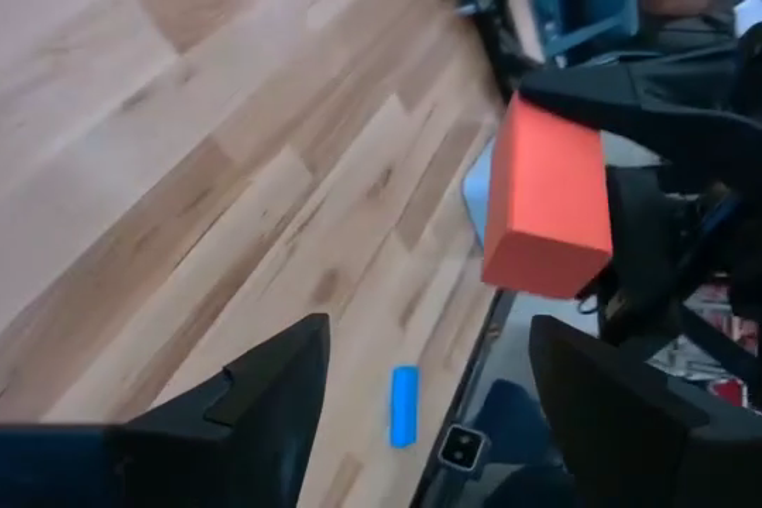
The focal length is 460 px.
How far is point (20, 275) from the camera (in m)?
0.23
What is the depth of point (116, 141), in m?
0.26
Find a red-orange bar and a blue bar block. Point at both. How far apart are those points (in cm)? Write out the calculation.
Red-orange bar: pixel (549, 246), depth: about 13.5 cm
Blue bar block: pixel (404, 376), depth: about 45.9 cm
Offset in the image plane: about 12.7 cm
Depth offset = 45.9 - 13.5 = 32.4 cm
Straight-line distance = sqrt(offset in the image plane^2 + depth offset^2) = sqrt(12.7^2 + 32.4^2) = 34.8 cm
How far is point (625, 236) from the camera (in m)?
0.19
